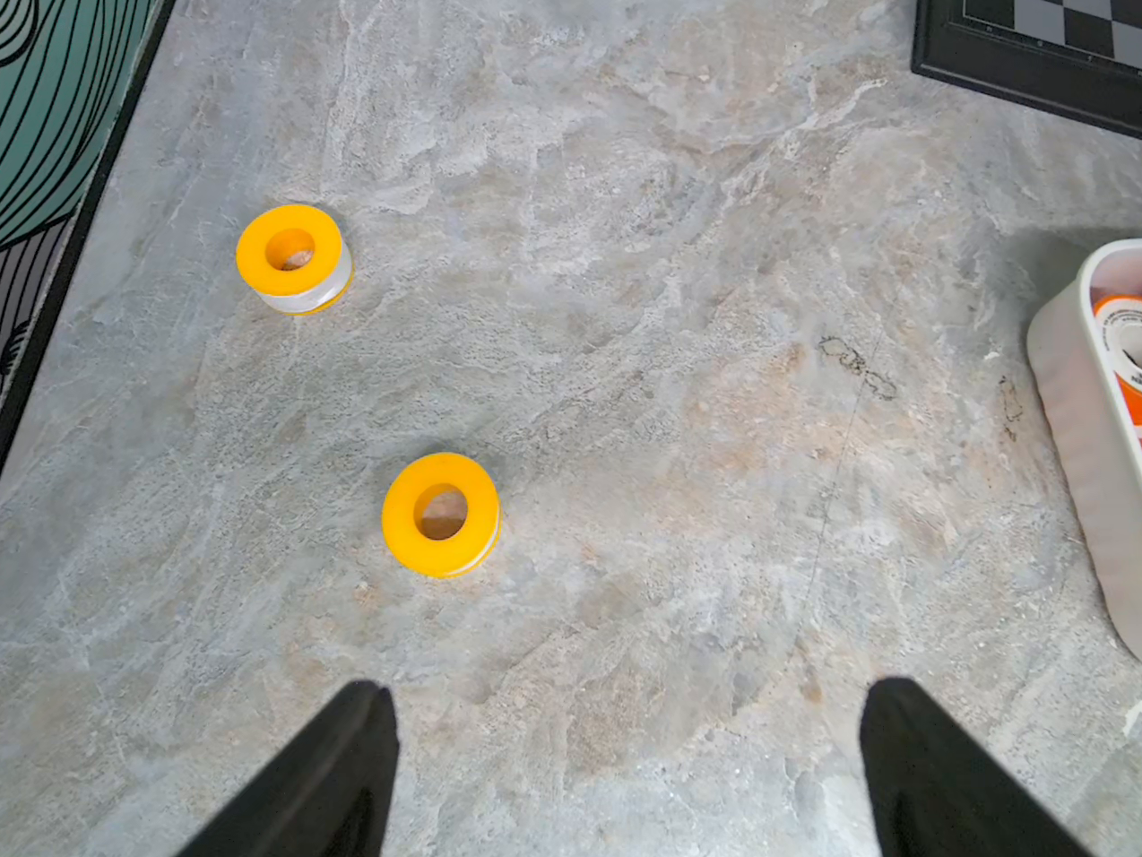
lens-to-yellow sealing tape spool located at 440,474 distance:
13.0 in
width of the yellow sealing tape spool located at 440,474 in scene:
2.4 in
